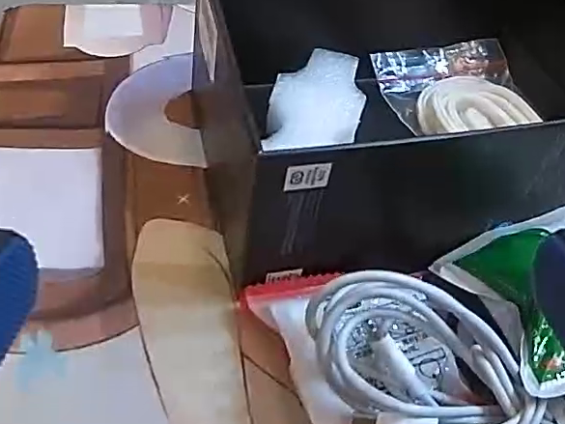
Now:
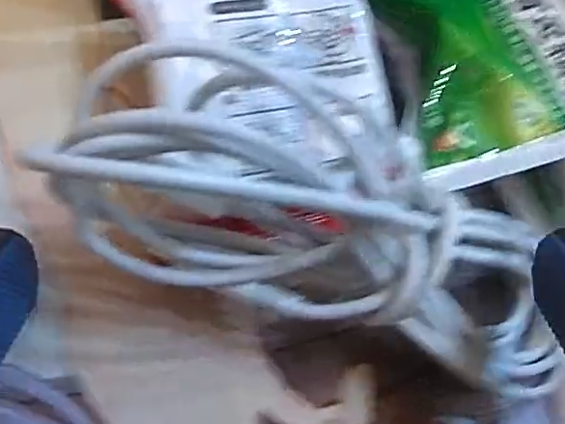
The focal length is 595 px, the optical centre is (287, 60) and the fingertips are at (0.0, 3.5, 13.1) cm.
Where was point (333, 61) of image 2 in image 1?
[418, 343]
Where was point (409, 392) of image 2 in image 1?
out of view
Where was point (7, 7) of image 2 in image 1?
[161, 284]
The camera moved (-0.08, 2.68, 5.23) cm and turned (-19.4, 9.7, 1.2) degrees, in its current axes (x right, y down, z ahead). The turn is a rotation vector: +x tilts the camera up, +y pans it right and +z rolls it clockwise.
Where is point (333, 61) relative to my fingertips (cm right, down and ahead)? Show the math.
Match in image 1: (418, 343)
Lens distortion: too large to triangulate
Estimated depth ≈ 13.9 cm
Right of the camera = (x - centre x) * depth / focal length = (333 - 287) * 13.9 / 595 = 1.1 cm
Down from the camera = (y - centre y) * depth / focal length = (61 - 60) * 13.9 / 595 = 0.0 cm
From the fingertips = (right, down, depth) - fingertips = (1.1, 0.0, 13.9) - (0.0, 3.5, 13.1) = (1.1, -3.5, 0.8) cm
Between the fingers? no
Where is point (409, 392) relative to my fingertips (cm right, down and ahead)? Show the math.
Match in image 1: out of view, so can't triangulate
Estimated depth ≈ 11.7 cm
Right of the camera ≈ 2.7 cm
Down from the camera ≈ 7.5 cm
From the fingertips = (right, down, depth) - fingertips = (2.7, 7.5, 11.7) - (0.0, 3.5, 13.1) = (2.7, 4.0, -1.4) cm
Between the fingers? no
